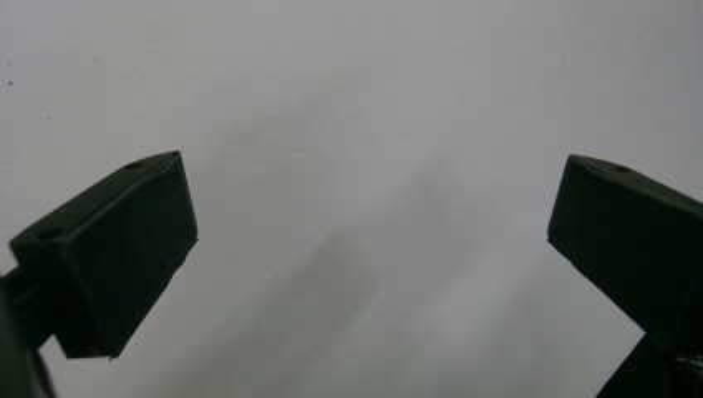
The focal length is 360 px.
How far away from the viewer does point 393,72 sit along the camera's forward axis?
0.187 m

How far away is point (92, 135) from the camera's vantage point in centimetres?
16.8

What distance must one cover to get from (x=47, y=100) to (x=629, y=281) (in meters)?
0.236

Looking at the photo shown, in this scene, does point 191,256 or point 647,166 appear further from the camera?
point 647,166

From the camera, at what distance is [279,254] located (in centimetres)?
14.8

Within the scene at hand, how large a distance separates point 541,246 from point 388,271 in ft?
0.218

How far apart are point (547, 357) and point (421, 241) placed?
64mm

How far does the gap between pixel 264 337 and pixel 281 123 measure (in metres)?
0.096

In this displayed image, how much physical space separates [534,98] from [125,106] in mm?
204

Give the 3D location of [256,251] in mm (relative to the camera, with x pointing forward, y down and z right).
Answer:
(148, 21, -39)

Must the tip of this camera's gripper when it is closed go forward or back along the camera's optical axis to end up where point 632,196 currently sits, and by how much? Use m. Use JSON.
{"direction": "back", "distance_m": 0.042}

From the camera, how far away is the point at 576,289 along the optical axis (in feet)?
0.478

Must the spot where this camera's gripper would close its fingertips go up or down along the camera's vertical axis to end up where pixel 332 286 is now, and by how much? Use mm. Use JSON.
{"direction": "down", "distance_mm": 39}

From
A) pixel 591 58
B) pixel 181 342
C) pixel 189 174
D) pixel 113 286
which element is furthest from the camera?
pixel 591 58

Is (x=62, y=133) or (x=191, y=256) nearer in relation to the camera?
(x=191, y=256)

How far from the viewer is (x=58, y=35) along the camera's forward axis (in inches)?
7.49

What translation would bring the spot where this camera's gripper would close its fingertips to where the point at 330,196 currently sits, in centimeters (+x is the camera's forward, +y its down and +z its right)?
(5.1, 0.3, -1.4)

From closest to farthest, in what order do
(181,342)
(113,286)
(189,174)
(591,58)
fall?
(113,286) → (181,342) → (189,174) → (591,58)

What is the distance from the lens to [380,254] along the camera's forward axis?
149mm

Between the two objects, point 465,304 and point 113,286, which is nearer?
point 113,286

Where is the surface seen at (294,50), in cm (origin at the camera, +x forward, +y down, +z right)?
(19.1, -7.9, -3.1)

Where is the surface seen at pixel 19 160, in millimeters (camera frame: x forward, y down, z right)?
(161, -18, -150)

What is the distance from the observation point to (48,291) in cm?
5.6

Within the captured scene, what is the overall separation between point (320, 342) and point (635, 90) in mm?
201

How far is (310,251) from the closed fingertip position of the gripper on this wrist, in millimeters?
53

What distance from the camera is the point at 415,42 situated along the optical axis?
0.195 meters

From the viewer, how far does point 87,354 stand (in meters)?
0.061
